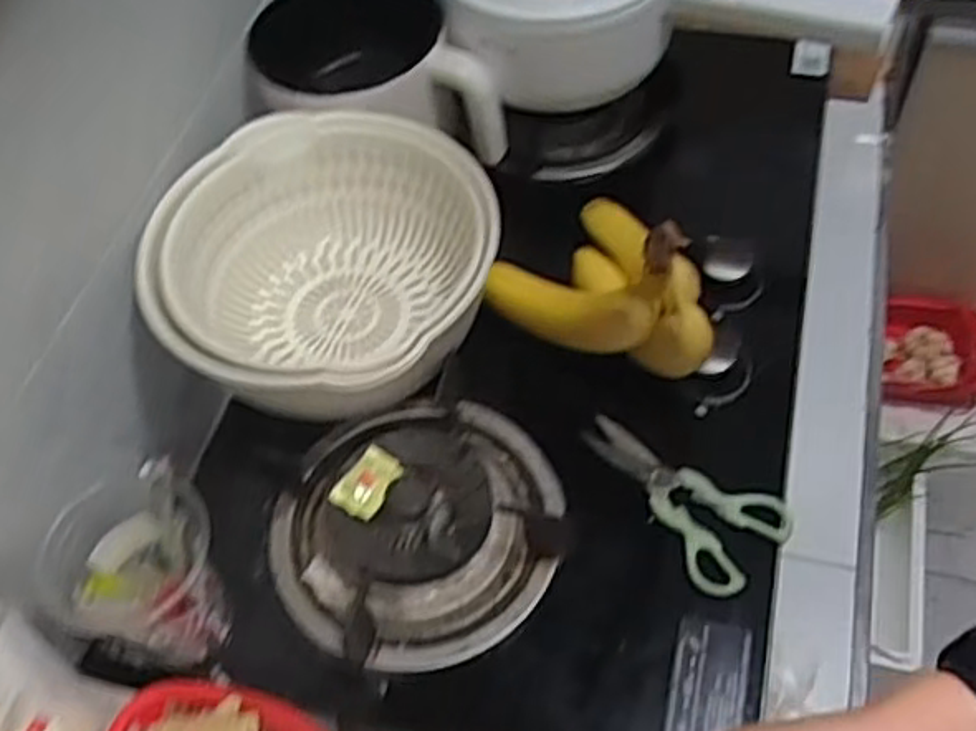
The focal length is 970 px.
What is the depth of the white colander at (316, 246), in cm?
72.1
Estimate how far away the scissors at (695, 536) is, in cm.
67.2
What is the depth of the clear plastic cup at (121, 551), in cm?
59.6
